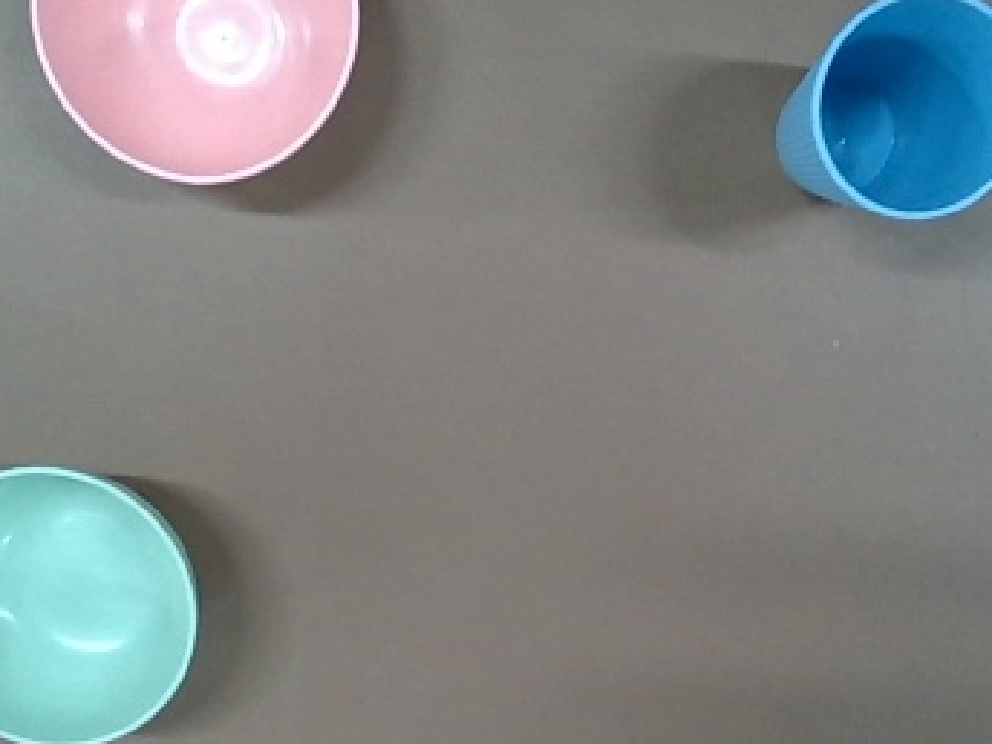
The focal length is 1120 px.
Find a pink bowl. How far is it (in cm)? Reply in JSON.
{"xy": [197, 4], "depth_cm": 50.1}
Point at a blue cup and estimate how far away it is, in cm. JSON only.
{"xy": [909, 119], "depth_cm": 49.7}
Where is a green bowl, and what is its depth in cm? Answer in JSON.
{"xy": [50, 604], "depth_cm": 55.8}
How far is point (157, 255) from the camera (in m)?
0.531
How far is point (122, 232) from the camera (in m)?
0.529
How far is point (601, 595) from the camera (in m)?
0.561
